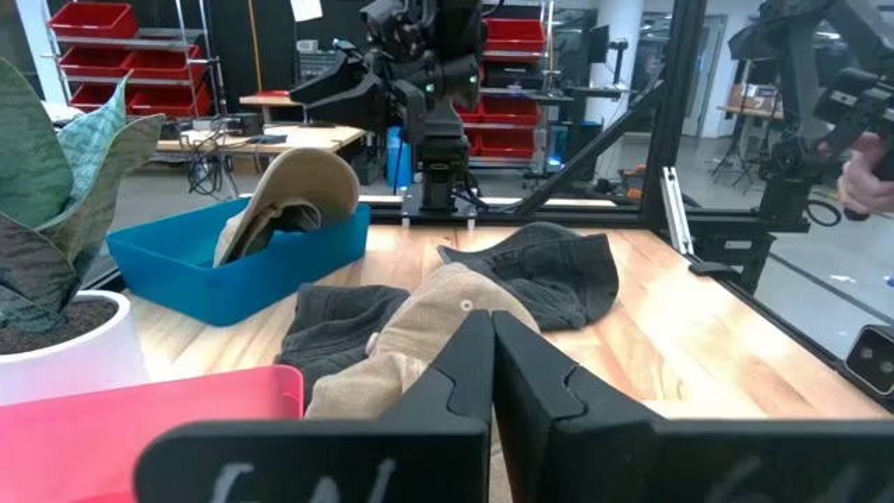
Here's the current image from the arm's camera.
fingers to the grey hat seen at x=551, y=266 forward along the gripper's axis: 39.2 cm
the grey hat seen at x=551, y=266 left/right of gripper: right
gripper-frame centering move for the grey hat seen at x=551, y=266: right: 10.4 cm; down: 13.5 cm
